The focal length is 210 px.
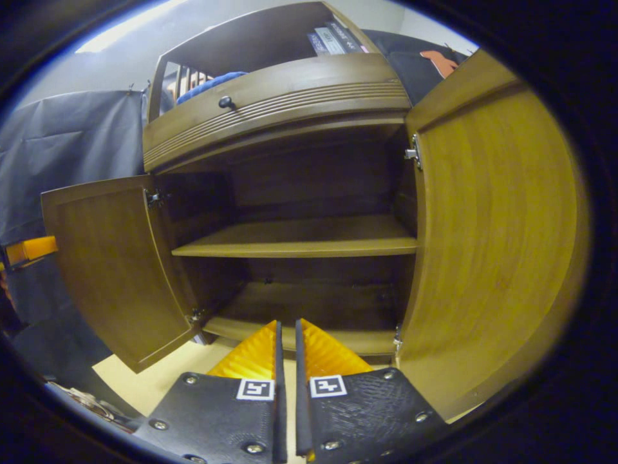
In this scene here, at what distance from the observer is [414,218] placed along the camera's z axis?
29.9 centimetres

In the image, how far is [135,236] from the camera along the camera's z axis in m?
0.282

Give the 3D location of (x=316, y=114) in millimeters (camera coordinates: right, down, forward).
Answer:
(15, -172, 227)

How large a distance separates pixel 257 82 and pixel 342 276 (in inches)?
23.34

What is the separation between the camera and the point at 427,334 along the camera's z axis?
0.686 ft

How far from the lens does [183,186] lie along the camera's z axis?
40.3cm

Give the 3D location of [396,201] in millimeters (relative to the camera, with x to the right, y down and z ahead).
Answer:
(198, -77, 427)

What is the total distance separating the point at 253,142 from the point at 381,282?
0.549 m

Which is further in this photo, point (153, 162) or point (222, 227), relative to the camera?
point (222, 227)

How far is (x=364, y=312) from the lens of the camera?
47.5cm

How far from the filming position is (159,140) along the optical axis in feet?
0.945

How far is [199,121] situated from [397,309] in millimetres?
589

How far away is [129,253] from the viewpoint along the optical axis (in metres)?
0.267

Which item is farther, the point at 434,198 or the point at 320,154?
the point at 320,154

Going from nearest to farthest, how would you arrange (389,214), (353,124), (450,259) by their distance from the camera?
(450,259) < (353,124) < (389,214)

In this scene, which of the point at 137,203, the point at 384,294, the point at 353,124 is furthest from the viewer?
the point at 384,294

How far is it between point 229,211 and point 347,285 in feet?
1.448

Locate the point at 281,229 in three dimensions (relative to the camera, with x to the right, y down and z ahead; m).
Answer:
(-0.060, -0.006, 0.447)

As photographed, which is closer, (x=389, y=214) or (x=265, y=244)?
(x=265, y=244)

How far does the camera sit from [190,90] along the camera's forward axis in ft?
0.910

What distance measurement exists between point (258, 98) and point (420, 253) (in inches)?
13.29

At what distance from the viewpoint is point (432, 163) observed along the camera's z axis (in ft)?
0.596

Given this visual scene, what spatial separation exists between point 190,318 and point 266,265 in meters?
0.317
